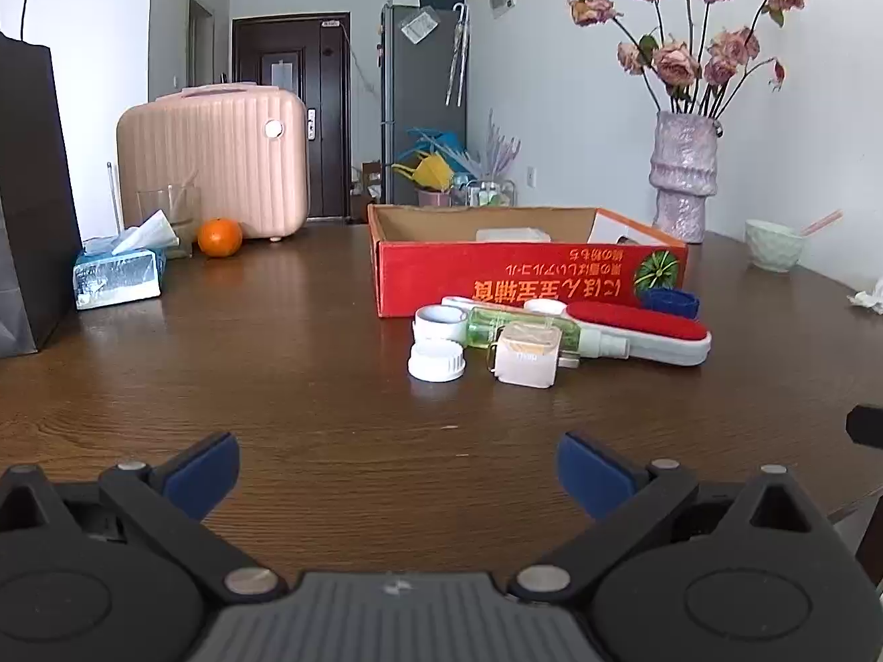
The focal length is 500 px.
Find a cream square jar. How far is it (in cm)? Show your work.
Pixel: (527, 359)
Edge pixels: (494, 350), (558, 358)
Size in the image = sqrt((558 - 494)^2 + (358 - 350)^2) = 64 px
Actual size: about 4.3 cm
Distance from the camera = focal length * actual size / size in the image = 500 * 4.3 / 64 = 33.6 cm
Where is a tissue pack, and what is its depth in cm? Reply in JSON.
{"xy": [119, 274], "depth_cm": 47.5}
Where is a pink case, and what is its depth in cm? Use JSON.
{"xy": [216, 160], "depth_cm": 67.1}
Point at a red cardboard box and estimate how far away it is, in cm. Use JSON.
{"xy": [510, 271], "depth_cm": 43.8}
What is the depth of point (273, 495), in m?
0.23
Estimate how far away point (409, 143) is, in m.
3.08
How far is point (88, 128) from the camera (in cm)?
236.7
